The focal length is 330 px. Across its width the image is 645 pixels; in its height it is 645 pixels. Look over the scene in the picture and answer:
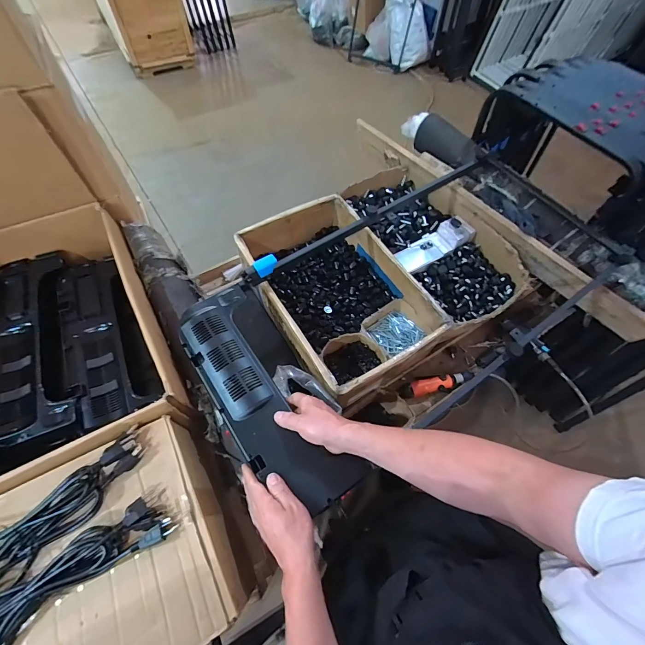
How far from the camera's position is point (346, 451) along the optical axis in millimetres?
536

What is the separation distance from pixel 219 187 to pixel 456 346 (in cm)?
203.8

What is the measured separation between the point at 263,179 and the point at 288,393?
7.051ft

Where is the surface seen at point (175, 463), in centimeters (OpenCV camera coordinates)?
(-25.3, 24.3, 56.7)

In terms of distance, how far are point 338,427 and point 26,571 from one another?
1.692 ft

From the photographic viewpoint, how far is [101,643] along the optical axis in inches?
18.12

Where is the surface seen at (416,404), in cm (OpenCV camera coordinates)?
(26.3, 23.0, 92.3)

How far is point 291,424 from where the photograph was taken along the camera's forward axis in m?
0.569

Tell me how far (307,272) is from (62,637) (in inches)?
35.01

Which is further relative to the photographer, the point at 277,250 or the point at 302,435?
the point at 277,250

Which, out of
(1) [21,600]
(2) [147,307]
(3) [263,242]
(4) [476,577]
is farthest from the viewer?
(3) [263,242]

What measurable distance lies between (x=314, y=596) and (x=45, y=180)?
3.430 feet

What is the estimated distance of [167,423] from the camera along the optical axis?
592 mm

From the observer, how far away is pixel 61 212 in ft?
2.801

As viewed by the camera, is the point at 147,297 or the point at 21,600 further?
the point at 147,297

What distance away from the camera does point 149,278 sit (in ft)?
2.637

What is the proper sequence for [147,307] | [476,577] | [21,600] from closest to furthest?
[476,577], [21,600], [147,307]

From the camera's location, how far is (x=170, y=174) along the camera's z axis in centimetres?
228.7

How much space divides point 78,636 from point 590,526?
662 millimetres

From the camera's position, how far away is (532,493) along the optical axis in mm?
364

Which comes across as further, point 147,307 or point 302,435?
point 147,307

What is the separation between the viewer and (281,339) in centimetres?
96.2

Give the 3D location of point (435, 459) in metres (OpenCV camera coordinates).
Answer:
(0.155, 0.188, 0.453)
